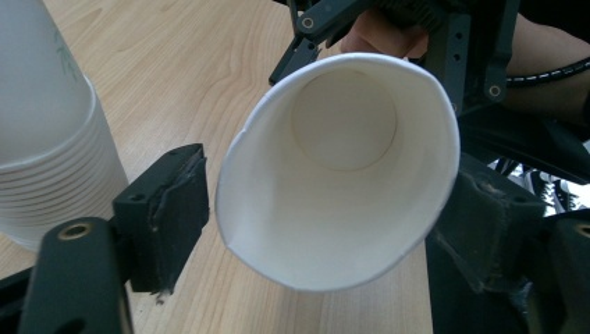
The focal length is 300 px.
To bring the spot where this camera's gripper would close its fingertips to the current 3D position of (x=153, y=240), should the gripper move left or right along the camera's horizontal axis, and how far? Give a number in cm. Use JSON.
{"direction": "left", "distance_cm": 4.4}

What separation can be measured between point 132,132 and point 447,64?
0.240 m

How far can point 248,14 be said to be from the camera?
0.404 m

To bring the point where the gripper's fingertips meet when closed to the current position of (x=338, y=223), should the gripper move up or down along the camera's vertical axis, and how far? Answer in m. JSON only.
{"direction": "down", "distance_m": 0.019}

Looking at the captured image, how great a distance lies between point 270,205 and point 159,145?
0.184 m

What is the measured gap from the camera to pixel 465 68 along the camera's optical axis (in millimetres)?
134

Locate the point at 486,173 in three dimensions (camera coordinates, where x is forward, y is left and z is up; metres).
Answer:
(0.085, -0.054, -0.002)

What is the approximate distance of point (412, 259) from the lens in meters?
0.260

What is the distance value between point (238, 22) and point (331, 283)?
1.239 ft

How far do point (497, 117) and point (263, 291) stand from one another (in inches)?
13.19

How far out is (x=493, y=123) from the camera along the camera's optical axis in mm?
355

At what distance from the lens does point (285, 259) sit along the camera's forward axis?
98mm

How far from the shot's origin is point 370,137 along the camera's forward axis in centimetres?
13.1

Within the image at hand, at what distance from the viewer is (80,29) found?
1.002 feet

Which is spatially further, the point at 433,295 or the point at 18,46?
the point at 433,295

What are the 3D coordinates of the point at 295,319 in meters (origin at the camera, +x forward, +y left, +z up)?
(0.208, 0.000, -0.105)

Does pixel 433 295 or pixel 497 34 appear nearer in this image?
pixel 497 34

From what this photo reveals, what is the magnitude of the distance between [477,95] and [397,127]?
0.149 feet

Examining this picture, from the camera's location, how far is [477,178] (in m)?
0.082

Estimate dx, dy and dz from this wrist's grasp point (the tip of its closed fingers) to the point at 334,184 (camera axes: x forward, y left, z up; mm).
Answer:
(23, -8, -6)

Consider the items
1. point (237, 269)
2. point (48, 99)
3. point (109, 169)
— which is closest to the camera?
point (48, 99)

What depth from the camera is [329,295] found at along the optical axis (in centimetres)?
22.3

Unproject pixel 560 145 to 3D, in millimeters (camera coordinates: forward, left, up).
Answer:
(356, -315, 26)

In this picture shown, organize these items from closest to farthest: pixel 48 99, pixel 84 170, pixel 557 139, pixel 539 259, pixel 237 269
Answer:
pixel 539 259
pixel 48 99
pixel 84 170
pixel 237 269
pixel 557 139

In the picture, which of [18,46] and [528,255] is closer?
[528,255]

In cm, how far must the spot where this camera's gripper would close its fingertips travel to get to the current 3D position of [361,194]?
2.4

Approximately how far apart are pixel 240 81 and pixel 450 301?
297 mm
